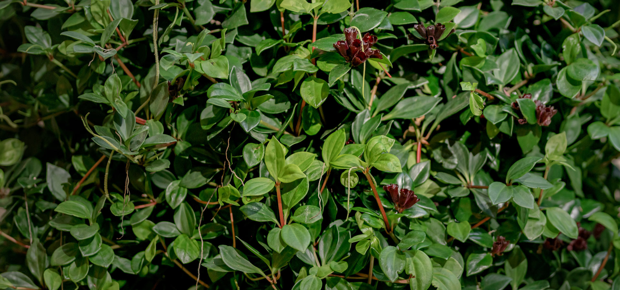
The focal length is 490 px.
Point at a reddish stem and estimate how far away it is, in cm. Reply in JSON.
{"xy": [378, 201], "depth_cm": 33.2}
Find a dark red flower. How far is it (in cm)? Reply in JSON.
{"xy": [429, 34], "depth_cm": 35.9}
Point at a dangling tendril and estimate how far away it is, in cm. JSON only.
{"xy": [348, 193], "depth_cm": 30.8}
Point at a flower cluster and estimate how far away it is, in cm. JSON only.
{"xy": [540, 111], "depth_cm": 37.5}
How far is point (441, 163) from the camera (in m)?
0.376
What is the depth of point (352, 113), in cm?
36.5
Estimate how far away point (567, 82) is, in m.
0.389
